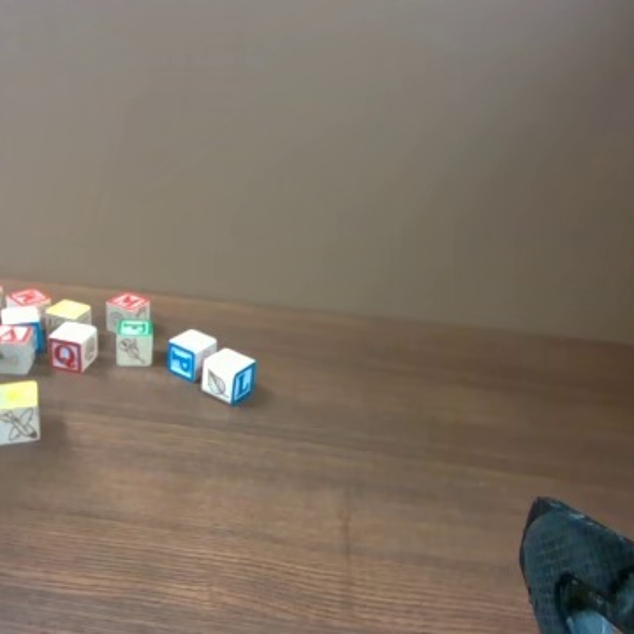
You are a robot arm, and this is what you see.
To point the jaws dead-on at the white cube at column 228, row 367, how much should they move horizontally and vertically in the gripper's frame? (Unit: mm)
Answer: The gripper should go 18 millimeters left and 153 millimeters down.
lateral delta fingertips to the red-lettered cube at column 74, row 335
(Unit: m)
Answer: Estimate: 0.146 meters left.
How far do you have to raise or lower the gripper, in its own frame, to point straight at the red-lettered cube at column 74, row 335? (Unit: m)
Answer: Move the gripper 0.141 meters down.
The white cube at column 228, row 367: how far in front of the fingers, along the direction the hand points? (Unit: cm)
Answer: Something like 32.2 centimeters.
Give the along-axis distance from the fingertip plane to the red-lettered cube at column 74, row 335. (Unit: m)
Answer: About 0.351 meters.
